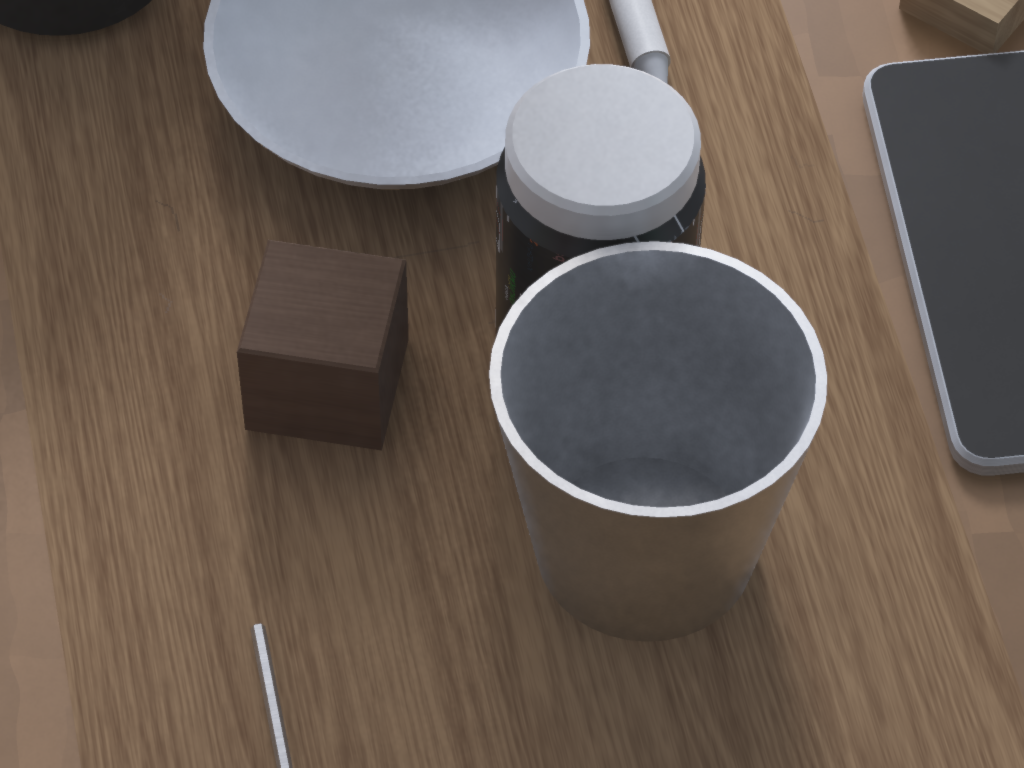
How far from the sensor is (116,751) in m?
0.911

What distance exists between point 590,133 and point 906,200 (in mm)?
146

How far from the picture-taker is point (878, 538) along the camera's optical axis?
954mm

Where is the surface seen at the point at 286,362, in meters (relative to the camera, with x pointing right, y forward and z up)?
(-0.066, 0.941, 0.006)

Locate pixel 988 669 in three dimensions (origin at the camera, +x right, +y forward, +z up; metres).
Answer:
(0.137, 0.929, -0.082)

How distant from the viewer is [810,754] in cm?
91.2

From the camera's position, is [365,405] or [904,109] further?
[904,109]

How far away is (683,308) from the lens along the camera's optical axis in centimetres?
91.9

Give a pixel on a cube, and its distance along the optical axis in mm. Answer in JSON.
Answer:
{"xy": [324, 344], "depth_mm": 941}

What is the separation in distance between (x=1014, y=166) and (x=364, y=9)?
21.9 cm

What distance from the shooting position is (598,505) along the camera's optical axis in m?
0.856

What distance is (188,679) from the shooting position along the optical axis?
92.5cm

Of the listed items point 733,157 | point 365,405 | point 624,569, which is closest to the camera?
point 624,569

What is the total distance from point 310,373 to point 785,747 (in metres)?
0.175

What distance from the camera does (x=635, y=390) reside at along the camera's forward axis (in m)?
0.944

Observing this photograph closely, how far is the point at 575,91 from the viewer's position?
92.3cm

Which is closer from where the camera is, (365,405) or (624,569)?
(624,569)

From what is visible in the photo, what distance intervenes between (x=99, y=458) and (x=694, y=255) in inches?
7.67
